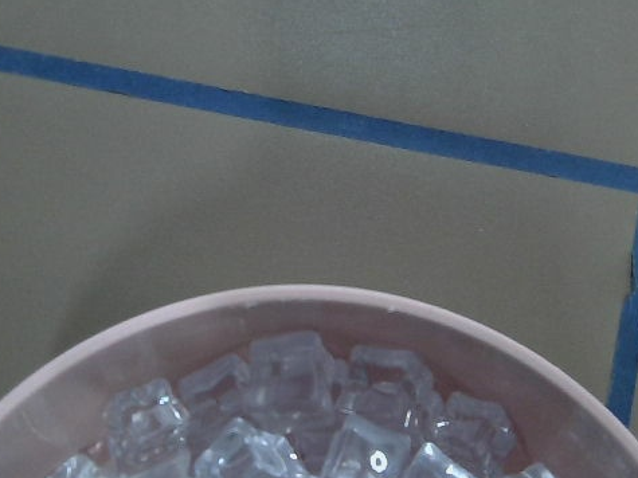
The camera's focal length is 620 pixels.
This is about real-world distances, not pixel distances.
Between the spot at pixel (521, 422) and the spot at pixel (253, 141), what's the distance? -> roughly 13.9 centimetres
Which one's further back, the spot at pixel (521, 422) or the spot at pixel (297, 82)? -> the spot at pixel (297, 82)
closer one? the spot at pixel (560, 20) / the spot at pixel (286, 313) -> the spot at pixel (286, 313)
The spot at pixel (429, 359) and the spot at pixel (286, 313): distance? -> roughly 5.2 centimetres
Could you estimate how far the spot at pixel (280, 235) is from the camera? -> roughly 23.9 centimetres
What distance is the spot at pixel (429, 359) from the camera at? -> roughly 18.4 centimetres
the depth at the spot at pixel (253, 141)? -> roughly 24.2 centimetres
